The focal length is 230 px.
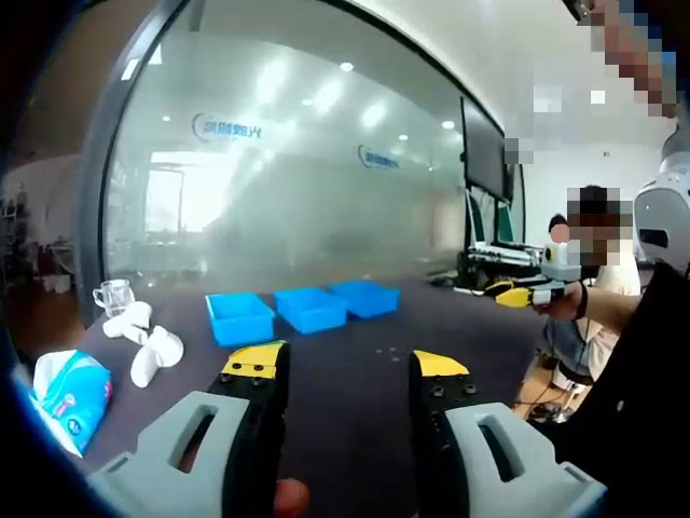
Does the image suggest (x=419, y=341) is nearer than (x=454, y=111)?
Yes

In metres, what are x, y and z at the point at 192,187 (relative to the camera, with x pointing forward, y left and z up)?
(0.548, 0.479, 0.199)

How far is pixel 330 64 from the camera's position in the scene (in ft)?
2.443

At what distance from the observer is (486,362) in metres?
0.318

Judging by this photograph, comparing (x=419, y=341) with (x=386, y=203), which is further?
(x=386, y=203)

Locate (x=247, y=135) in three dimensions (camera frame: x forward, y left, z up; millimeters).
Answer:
(624, 341, 387)

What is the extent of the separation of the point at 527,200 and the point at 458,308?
232.1 cm

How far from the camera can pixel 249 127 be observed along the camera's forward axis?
62.3cm

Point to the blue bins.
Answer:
[303,311]

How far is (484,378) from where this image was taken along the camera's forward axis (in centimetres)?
27.2

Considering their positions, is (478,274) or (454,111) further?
(454,111)

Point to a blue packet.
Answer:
(73,396)

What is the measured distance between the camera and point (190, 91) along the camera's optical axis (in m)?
0.476

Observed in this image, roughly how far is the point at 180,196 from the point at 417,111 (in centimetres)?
119.2

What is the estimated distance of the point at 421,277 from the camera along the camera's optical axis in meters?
1.069

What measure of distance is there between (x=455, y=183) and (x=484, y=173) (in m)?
0.549

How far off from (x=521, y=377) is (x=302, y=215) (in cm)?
75.2

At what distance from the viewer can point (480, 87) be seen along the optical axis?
131.9 centimetres

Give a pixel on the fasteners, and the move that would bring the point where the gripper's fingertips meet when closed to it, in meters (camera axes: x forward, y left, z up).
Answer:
[390,355], offset (0.261, -0.075, -0.136)

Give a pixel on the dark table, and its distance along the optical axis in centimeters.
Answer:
(355,421), 21.3 centimeters

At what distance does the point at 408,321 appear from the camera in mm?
555
